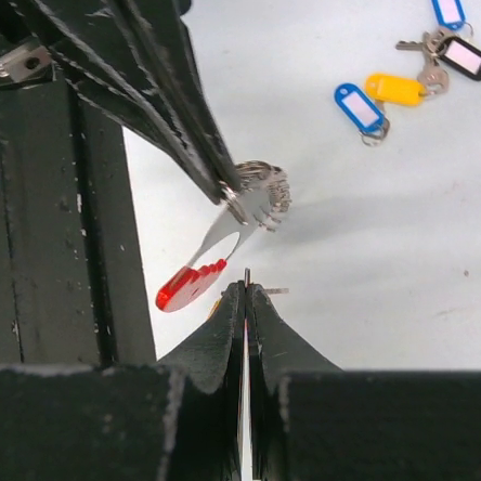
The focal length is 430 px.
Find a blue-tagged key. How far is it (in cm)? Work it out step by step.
Pixel: (359, 107)
Endpoints: (340, 85), (378, 129)
Span in the image = √((378 - 340)² + (129 - 85)²) = 58 px
Actual span ≈ 4.9 cm
Distance = focal length · actual span / span in the image = 430 · 4.9 / 58 = 36.3 cm
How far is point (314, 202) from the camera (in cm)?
33.7
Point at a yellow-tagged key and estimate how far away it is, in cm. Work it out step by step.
Pixel: (386, 88)
Endpoints: (365, 84), (422, 95)
Span in the image = √((422 - 365)² + (95 - 84)²) = 58 px
Actual span ≈ 4.7 cm
Distance = focal length · actual span / span in the image = 430 · 4.7 / 58 = 34.8 cm
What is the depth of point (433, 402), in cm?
3.3
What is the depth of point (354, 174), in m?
0.339
